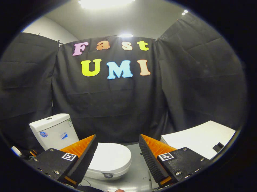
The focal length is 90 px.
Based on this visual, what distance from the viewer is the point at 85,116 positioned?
1070 mm

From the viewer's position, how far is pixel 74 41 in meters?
1.138

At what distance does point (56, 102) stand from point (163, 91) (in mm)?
1501

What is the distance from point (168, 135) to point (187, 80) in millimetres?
733

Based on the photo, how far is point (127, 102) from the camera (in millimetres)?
1157

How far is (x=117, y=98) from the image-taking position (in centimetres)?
114.3

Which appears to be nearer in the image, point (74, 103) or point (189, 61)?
point (189, 61)

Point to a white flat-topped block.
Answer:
(198, 138)

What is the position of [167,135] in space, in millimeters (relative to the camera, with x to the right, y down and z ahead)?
(210, 231, 382)

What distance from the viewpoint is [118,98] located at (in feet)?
3.757

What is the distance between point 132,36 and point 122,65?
0.815 metres

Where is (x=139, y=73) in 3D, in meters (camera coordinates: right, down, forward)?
(0.155, -0.367, 1.216)

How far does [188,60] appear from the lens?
2.380ft

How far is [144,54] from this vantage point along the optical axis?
1.261 m

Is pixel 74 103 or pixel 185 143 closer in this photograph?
pixel 185 143

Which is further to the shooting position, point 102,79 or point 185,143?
point 102,79

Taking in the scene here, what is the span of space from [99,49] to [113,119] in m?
1.305

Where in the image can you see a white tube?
(16, 151)

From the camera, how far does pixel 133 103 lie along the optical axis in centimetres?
117.3
